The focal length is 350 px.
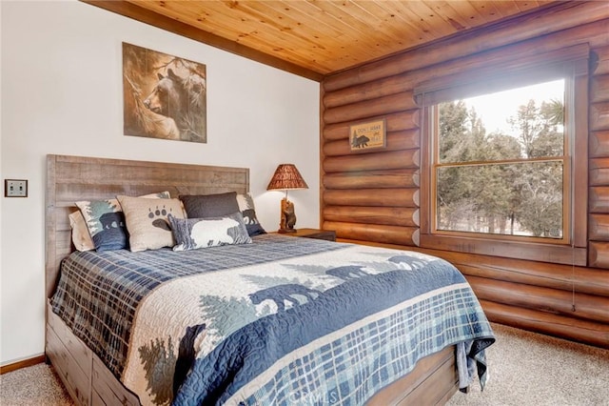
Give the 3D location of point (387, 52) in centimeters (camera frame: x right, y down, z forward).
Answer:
(89, -159, 369)

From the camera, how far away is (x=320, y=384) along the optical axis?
1.16 m

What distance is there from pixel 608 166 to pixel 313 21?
2569 millimetres

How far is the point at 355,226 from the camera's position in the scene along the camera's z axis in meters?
4.13

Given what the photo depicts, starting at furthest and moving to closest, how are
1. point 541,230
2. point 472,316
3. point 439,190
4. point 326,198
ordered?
point 326,198
point 439,190
point 541,230
point 472,316

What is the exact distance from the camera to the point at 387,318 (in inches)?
58.7

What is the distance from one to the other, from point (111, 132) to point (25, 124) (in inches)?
21.2

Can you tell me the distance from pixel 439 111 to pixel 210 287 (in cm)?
294

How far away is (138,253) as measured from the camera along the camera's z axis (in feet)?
7.15

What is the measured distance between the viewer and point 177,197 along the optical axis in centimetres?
299

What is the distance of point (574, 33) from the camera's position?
262 cm

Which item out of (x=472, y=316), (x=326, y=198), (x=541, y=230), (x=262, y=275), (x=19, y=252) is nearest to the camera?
(x=262, y=275)

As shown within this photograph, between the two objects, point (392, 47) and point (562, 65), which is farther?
point (392, 47)

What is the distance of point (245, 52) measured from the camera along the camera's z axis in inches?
143

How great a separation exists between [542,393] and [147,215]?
270cm

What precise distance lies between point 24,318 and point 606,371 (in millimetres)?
3890

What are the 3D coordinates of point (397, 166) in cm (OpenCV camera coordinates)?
(99, -39, 371)

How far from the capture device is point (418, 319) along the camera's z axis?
1650mm

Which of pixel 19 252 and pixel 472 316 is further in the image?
pixel 19 252

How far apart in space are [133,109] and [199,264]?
1.72 meters

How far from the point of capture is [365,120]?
13.0 feet

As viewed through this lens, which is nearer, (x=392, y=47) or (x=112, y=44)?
(x=112, y=44)

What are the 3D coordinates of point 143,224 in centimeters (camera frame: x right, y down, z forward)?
(-109, 15, 235)
